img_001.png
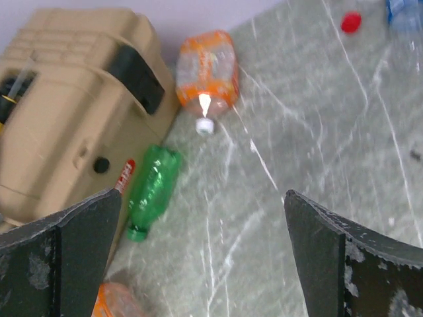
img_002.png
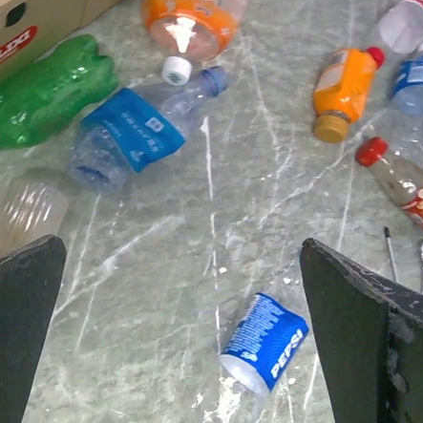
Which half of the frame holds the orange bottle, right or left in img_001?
left

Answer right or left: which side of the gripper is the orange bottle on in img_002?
right

